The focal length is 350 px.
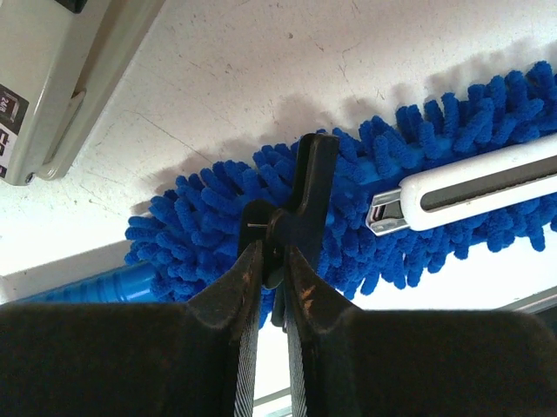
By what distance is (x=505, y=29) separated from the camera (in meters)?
0.179

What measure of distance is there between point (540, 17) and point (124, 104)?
0.724ft

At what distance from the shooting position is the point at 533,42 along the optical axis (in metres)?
0.182

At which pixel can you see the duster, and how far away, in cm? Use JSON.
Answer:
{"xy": [201, 226], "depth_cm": 16.6}

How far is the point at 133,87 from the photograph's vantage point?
17.2 centimetres

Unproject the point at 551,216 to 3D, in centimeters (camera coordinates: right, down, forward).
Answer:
(13.7, 0.2, 17.1)

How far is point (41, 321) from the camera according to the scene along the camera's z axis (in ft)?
0.109

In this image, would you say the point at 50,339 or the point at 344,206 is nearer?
the point at 50,339

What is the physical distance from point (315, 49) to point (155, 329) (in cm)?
17.2

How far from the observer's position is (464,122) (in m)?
0.172

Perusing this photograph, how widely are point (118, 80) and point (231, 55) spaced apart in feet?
0.189

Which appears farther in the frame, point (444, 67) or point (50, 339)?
point (444, 67)

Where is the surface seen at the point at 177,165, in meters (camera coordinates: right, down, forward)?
(-0.054, -0.025, 0.185)

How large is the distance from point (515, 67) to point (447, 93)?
2.07 inches

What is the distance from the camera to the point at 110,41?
153 millimetres

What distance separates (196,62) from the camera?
0.561 ft

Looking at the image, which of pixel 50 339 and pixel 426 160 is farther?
pixel 426 160

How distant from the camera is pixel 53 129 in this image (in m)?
0.150
